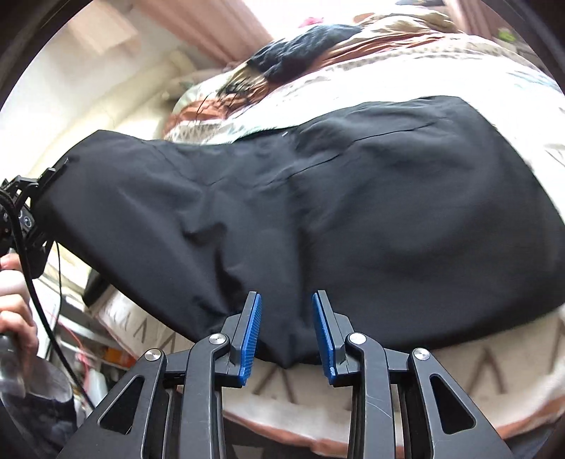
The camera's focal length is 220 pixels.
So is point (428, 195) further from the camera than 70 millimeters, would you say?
Yes
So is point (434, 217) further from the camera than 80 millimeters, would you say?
Yes
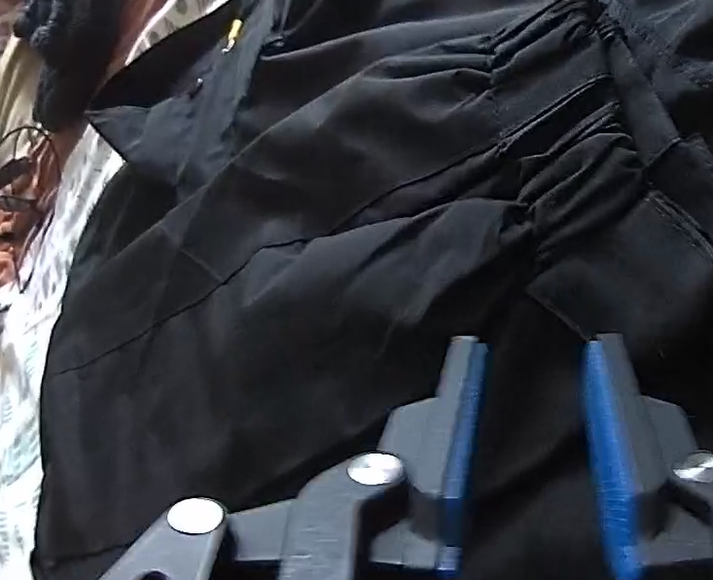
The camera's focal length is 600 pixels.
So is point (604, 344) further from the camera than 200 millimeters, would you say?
No
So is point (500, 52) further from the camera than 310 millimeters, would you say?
No
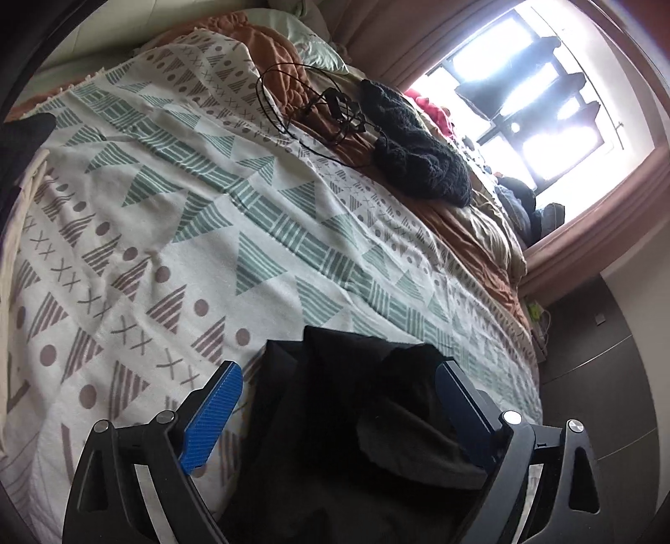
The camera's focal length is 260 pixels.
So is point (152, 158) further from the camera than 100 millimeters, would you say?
Yes
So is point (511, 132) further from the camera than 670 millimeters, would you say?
Yes
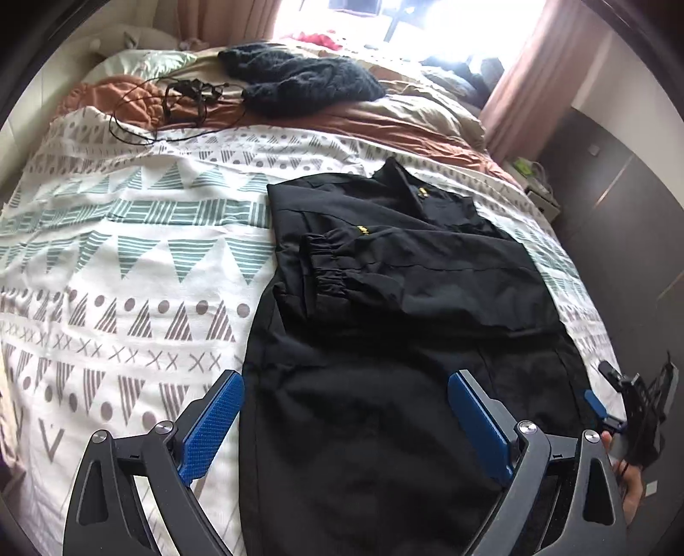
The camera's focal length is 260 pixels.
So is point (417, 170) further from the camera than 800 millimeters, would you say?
No
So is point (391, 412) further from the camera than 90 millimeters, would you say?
Yes
